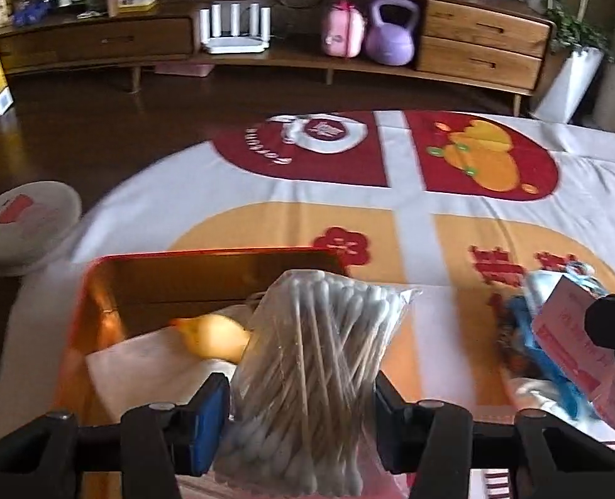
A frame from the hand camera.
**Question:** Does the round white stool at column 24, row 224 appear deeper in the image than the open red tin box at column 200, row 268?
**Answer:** yep

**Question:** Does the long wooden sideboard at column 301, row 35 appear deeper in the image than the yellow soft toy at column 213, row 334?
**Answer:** yep

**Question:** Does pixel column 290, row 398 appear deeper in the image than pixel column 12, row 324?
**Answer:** nope

